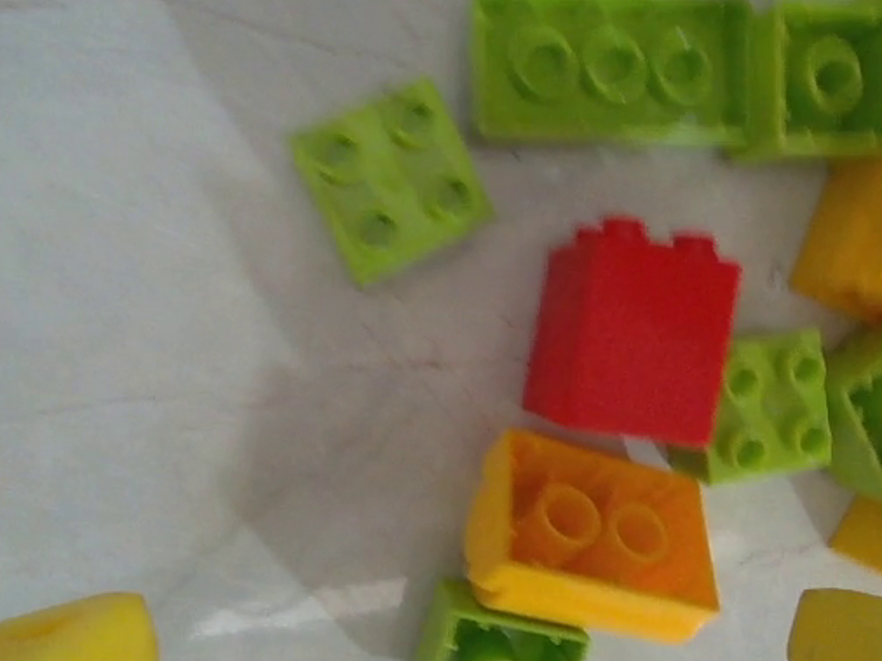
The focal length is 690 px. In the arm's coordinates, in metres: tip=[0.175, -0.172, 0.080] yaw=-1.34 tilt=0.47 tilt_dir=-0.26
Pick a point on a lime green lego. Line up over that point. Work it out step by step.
Lime green lego: at (577, 65)
Spot straight below the gripper: (403, 508)
Gap right in the image ≈ 0.037 m
Gap up in the image ≈ 0.097 m
Image right, in the arm's axes = (cos(yaw), sin(yaw)) = (cos(-1.34), sin(-1.34)) = (0.229, -0.973)
Image up, in the arm's axes = (-sin(yaw), cos(yaw)) = (0.973, 0.229)
Move = gap right × image right + gap up × image up = 0.037 × (0.229, -0.973) + 0.097 × (0.973, 0.229) = (0.103, -0.014) m
Goal = tip + move = (0.175, -0.172) + (0.103, -0.014) = (0.278, -0.186) m
Distance to move = √(0.103² + (-0.014)²) = 0.104 m
Lined up already (within 0.02 m)? 0.104 ≥ 0.02, so no
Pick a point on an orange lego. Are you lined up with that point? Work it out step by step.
Orange lego: at (586, 539)
Spot straight below the gripper: (403, 508)
Gap right in the image ≈ 0.033 m
Gap up in the image ≈ -0.002 m
Image right, in the arm's axes = (cos(yaw), sin(yaw)) = (cos(-1.34), sin(-1.34)) = (0.229, -0.973)
Image up, in the arm's axes = (-sin(yaw), cos(yaw)) = (0.973, 0.229)
Move = gap right × image right + gap up × image up = 0.033 × (0.229, -0.973) + (-0.002) × (0.973, 0.229) = (0.006, -0.033) m
Goal = tip + move = (0.175, -0.172) + (0.006, -0.033) = (0.181, -0.205) m
Distance to move = √(0.006² + (-0.033)²) = 0.034 m
Lined up (within 0.02 m)? 0.034 ≥ 0.02, so no
